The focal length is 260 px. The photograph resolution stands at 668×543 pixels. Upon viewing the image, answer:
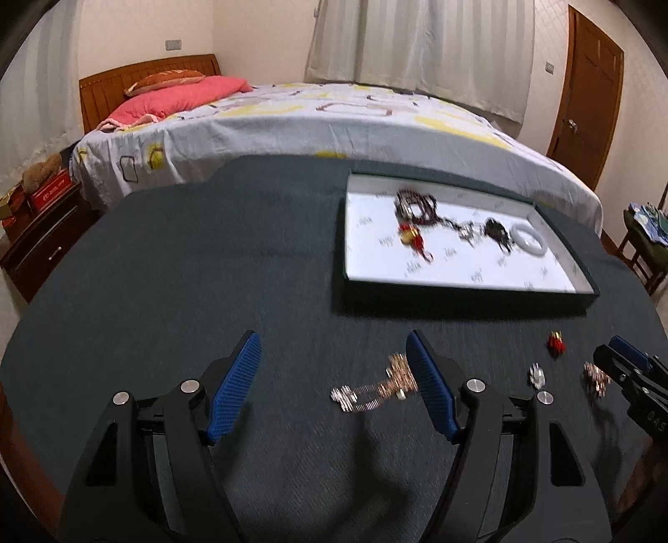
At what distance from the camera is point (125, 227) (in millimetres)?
294

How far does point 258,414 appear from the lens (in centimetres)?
14.6

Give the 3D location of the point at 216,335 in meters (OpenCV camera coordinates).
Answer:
(-0.095, 0.053, 0.188)

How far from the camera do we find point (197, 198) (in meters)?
0.34

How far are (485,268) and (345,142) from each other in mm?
423

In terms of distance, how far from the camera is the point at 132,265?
0.782 ft

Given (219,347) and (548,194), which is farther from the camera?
(548,194)

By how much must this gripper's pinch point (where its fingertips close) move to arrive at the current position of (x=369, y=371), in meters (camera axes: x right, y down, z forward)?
(0.025, 0.039, 0.043)

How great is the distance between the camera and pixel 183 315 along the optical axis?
19.8 centimetres

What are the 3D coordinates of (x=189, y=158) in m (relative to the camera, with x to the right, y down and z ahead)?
(-0.408, -0.312, 0.594)

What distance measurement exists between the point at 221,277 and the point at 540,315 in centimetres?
33.8

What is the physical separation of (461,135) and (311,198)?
40.3 cm

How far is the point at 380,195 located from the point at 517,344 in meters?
0.27

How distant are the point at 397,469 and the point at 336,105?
860mm

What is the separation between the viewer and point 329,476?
0.12m

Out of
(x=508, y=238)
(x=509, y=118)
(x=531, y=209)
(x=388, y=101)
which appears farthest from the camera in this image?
(x=509, y=118)

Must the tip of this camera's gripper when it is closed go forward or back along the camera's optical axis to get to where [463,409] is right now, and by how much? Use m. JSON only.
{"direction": "back", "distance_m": 0.064}

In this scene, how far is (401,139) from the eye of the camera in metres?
0.51

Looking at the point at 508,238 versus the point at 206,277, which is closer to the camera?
the point at 206,277

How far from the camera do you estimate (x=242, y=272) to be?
23.9 centimetres

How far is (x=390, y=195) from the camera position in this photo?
14.03 inches

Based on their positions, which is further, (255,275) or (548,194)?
(548,194)

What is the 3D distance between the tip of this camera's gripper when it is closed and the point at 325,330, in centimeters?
6.9

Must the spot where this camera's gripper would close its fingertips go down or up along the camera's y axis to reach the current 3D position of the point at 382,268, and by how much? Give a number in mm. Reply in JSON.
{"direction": "up", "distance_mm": 36}

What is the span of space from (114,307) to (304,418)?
22.3 cm

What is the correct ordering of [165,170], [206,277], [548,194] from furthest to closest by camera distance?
[165,170] → [548,194] → [206,277]

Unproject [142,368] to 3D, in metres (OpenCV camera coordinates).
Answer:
(-0.157, 0.080, 0.156)
